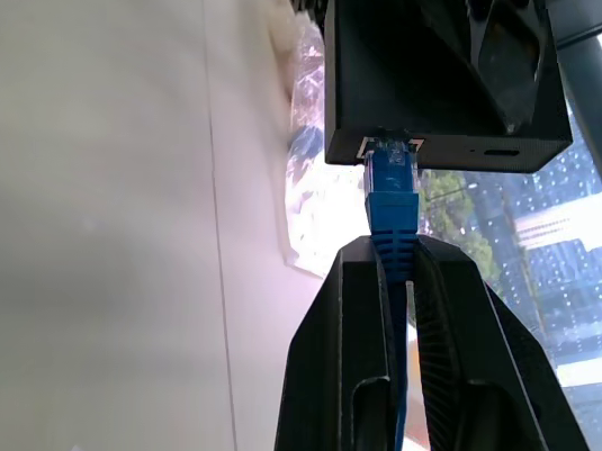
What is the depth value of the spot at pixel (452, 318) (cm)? 6.5
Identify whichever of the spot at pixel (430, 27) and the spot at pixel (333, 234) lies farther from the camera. spot at pixel (333, 234)
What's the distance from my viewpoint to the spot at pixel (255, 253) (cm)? 34.3
